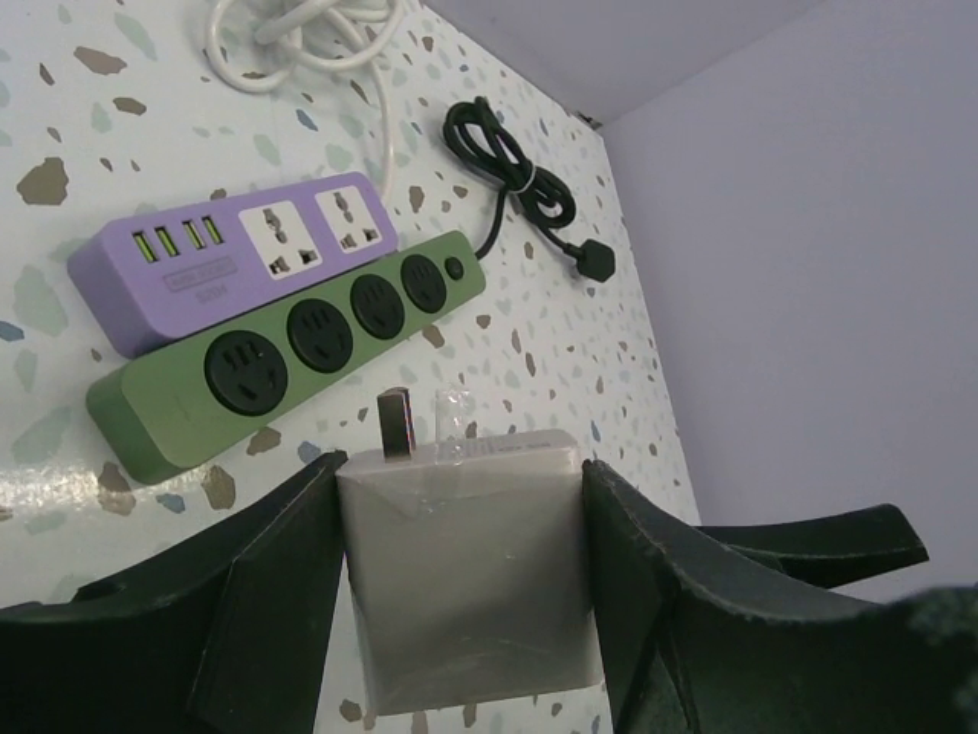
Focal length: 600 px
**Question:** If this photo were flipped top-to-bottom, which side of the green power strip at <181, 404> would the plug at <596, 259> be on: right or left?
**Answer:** right

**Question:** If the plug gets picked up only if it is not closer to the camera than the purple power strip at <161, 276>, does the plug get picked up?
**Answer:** yes

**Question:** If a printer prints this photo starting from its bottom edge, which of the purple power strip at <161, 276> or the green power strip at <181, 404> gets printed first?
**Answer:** the green power strip

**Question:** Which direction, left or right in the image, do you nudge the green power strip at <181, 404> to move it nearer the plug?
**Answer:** right

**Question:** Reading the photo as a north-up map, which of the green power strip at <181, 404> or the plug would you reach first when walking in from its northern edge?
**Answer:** the plug

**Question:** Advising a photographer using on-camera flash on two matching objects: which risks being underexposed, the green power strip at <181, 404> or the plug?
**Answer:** the plug

